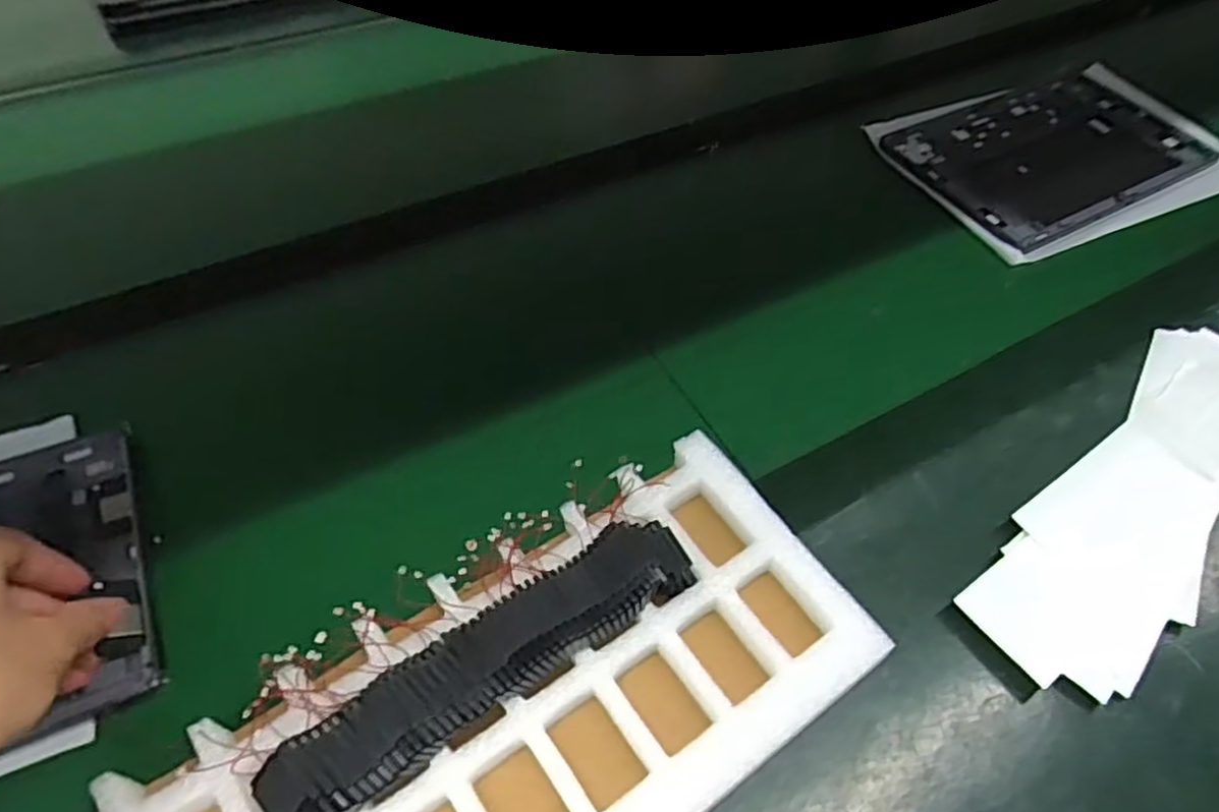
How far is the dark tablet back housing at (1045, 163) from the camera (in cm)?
63.9
